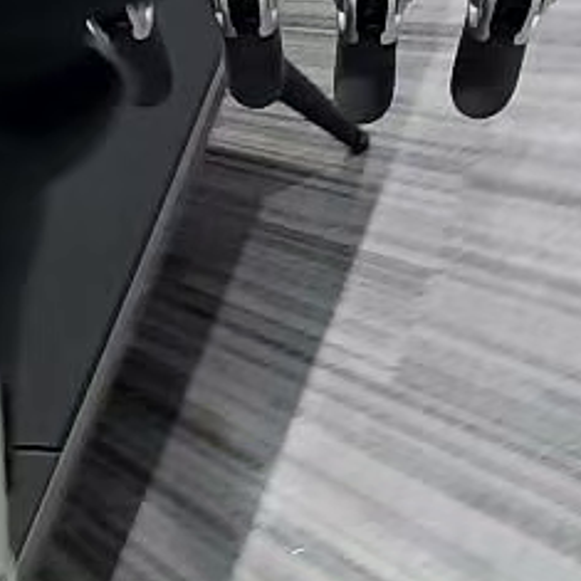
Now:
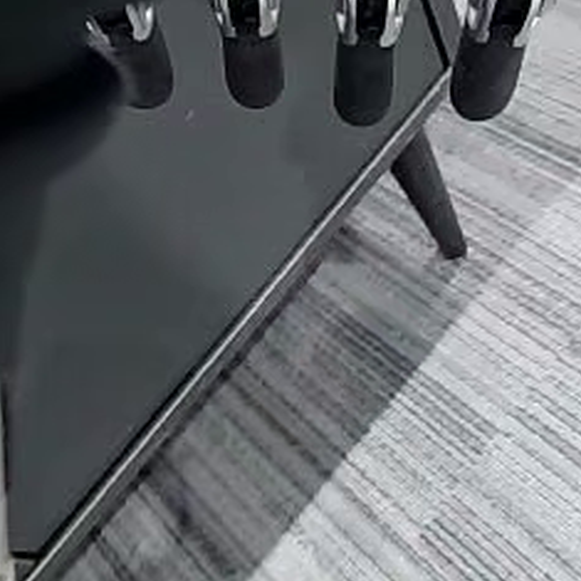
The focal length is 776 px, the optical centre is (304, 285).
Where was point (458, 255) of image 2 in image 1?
[364, 148]
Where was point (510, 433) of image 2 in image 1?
[442, 270]
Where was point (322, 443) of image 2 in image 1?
[303, 338]
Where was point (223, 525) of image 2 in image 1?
[244, 431]
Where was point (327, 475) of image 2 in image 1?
[312, 361]
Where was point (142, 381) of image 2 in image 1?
[89, 295]
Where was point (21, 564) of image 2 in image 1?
[49, 463]
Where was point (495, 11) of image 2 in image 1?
on the gripper
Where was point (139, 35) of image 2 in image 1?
on the gripper
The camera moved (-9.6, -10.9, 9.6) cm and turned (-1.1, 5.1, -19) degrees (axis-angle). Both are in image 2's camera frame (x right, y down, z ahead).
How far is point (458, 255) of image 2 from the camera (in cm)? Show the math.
In image 1: (364, 148)
Lens distortion: small
Without the rotation = (364, 148) rotated by (1.1, -5.1, 19) degrees = (340, 149)
Parallax in x = 340 − 458 = -118 px
Pixels from centre = 340 − 304 = 36 px
Depth = (focal length × move right − pixels from centre × move ahead) / parallax = (776 × (-9.6) − 36 × 9.6) / (-118) = (-7449.6 − 345.6) / (-118) = -7795.2 / (-118) = 66.1 cm
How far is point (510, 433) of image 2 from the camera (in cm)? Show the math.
In image 1: (442, 270)
Lens distortion: small
Without the rotation = (442, 270) rotated by (1.1, -5.1, 19) degrees = (373, 290)
Parallax in y = 290 − 433 = -143 px
Pixels from centre = 290 − 285 = 5 px
Depth = (focal length × move down − pixels from centre × move ahead) / parallax = (776 × (-10.9) − 5 × 9.6) / (-143) = (-8458.4 − 48) / (-143) = -8506.4 / (-143) = 59.5 cm
